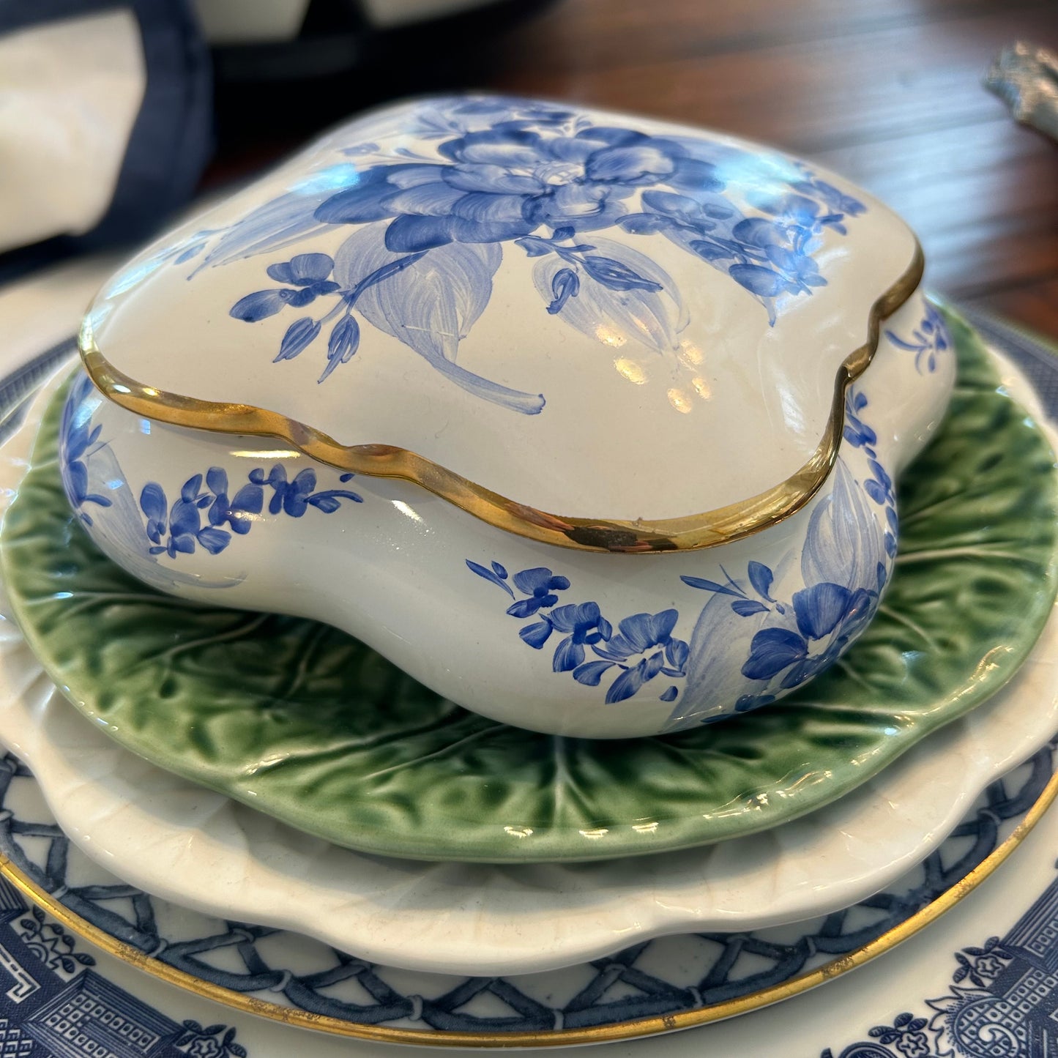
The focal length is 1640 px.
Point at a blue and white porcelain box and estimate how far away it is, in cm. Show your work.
Position in the image: (520, 408)
Edge pixels: (76, 382), (933, 427)
Span in pixels = √((933 − 76)² + (427 − 382)²) = 858 px
Actual span ≈ 15.5 cm
Depth = focal length × actual span ÷ span in pixels = 1640 × 15.5 ÷ 858 = 29.6 cm
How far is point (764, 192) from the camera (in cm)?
32.4
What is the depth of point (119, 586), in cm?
33.6
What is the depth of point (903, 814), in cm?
29.0
